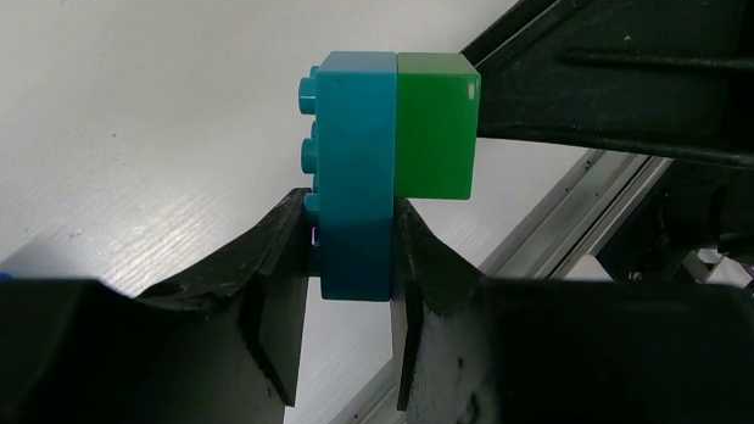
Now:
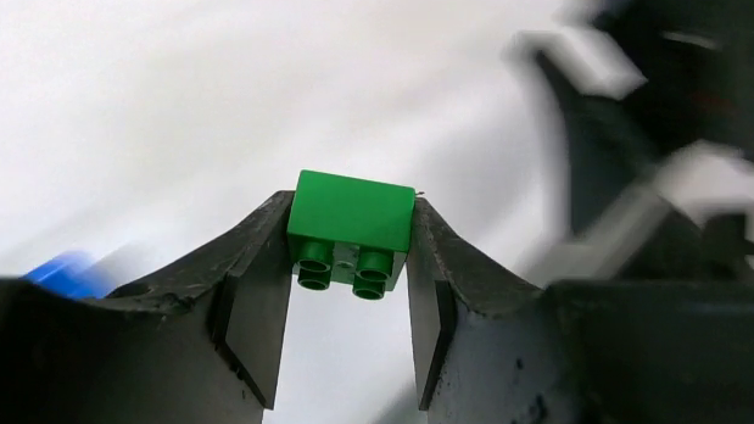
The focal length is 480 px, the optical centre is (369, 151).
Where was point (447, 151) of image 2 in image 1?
hidden
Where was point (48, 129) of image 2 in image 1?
out of view
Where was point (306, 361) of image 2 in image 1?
hidden
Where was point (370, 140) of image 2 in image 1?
hidden
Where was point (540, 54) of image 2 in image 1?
moved
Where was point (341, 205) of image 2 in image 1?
moved
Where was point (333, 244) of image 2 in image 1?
moved
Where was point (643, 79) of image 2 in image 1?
moved
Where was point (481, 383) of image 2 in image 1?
on the gripper
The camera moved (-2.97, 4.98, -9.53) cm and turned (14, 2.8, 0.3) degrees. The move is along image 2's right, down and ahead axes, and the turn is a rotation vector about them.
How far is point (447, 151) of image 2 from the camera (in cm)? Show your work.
Same point in image 1: hidden, so can't triangulate
Depth by eye ~ 54.2 cm
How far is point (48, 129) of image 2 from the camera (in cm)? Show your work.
Same point in image 1: out of view, so can't triangulate
Depth by eye ~ 41.9 cm
